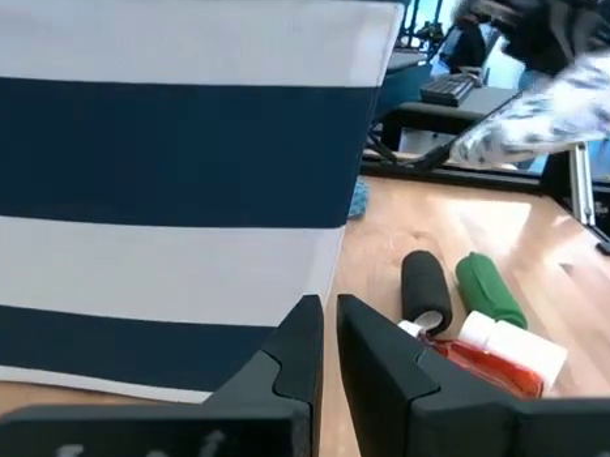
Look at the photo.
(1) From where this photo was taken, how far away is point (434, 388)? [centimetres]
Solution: 6.1 cm.
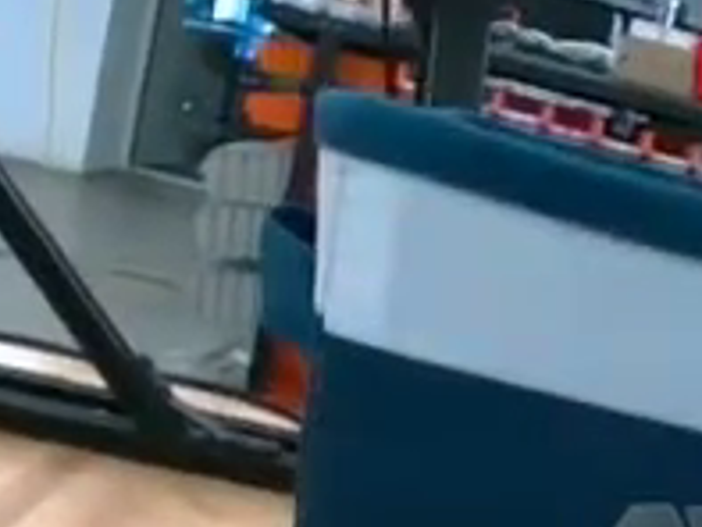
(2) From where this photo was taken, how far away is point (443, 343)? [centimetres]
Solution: 18.9 cm.
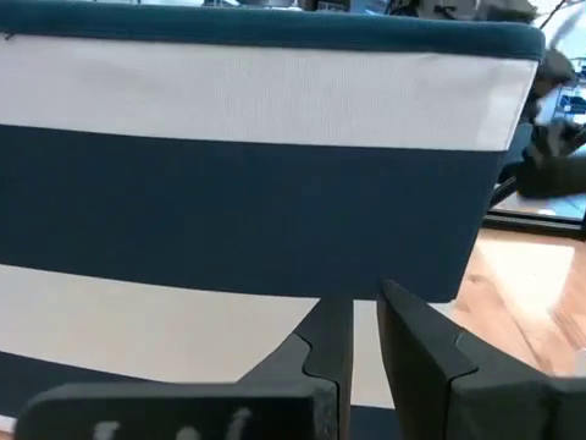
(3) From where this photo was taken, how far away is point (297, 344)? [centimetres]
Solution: 6.9 cm.
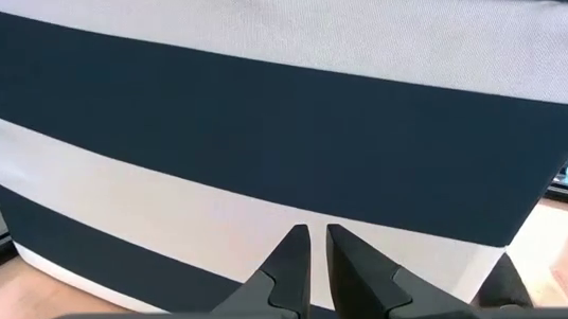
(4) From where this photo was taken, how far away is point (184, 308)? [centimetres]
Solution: 23.8 cm.
